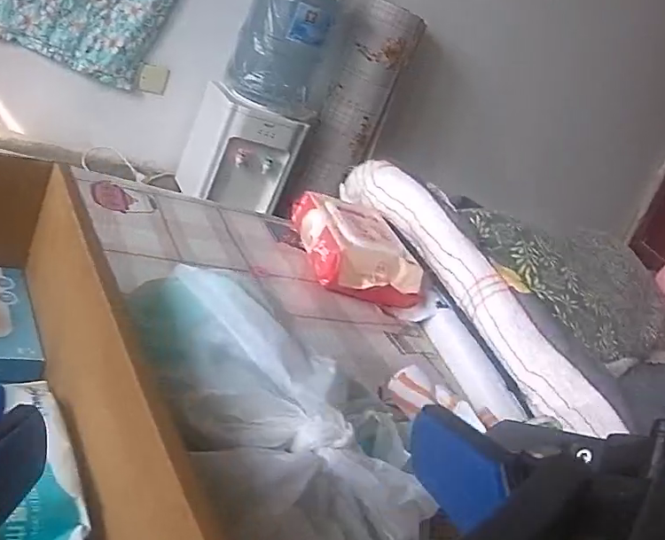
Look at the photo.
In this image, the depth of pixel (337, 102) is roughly 206.9 cm.
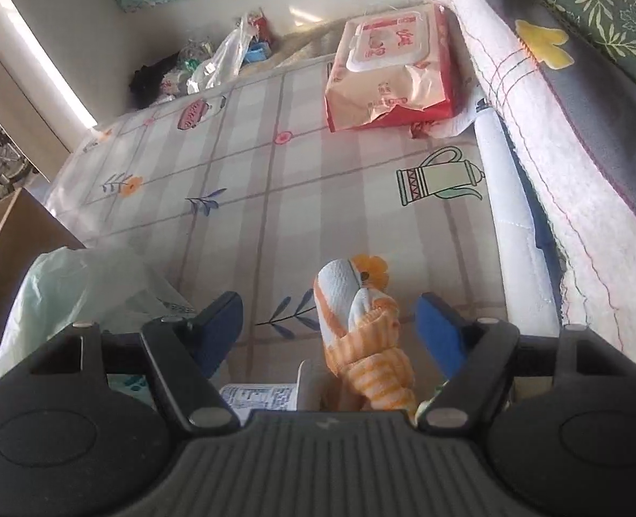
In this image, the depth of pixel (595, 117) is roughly 17.5 cm.
